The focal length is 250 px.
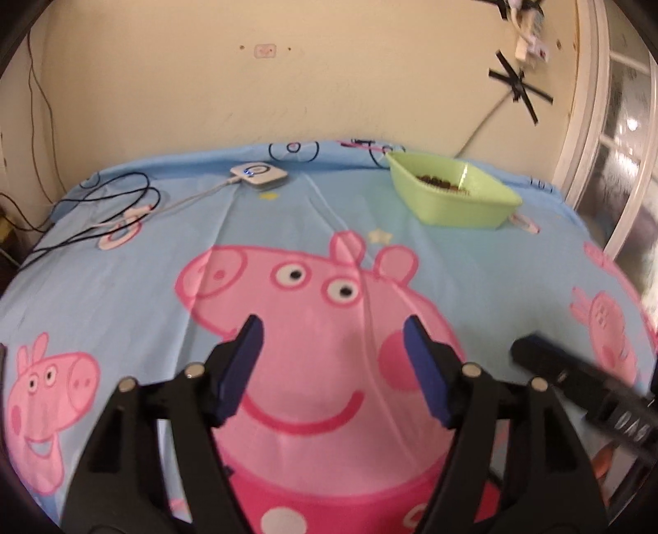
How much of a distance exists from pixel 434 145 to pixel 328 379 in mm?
454

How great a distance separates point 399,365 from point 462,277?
11.9cm

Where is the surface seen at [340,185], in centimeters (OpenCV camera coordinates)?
(1.3, -10.9, 34.9)

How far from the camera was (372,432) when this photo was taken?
4.58 inches

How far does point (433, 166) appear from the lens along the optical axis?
38.0 cm

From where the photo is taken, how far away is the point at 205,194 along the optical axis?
1.023 feet

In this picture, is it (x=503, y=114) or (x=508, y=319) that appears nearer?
(x=508, y=319)

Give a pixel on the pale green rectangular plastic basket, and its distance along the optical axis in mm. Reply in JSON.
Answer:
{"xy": [460, 206], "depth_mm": 256}

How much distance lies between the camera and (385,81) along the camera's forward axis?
0.338 m

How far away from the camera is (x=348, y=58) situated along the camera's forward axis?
30.8 centimetres

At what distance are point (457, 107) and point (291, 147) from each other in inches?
12.70

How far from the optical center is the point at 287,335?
16.4 centimetres

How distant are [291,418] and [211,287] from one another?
0.121 metres

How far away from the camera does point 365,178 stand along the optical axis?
1.218ft

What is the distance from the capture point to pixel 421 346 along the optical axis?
3.72 inches

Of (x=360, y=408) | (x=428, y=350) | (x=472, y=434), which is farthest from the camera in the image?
(x=360, y=408)

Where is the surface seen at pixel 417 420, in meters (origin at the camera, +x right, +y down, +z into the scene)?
(0.050, 0.092, 0.121)

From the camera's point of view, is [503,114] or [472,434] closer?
[472,434]
